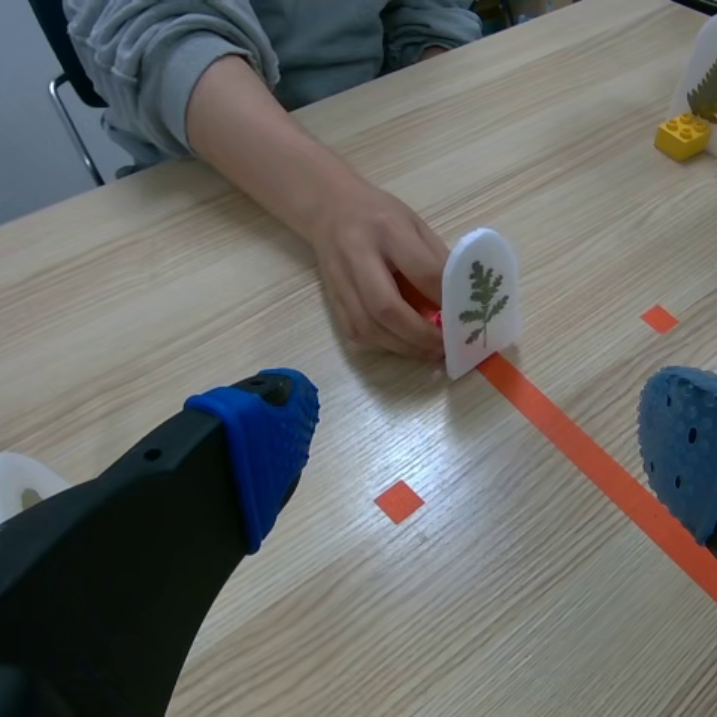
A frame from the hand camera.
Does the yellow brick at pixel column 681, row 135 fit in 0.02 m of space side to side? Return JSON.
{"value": false}
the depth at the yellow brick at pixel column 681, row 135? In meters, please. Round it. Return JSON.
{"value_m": 0.50}
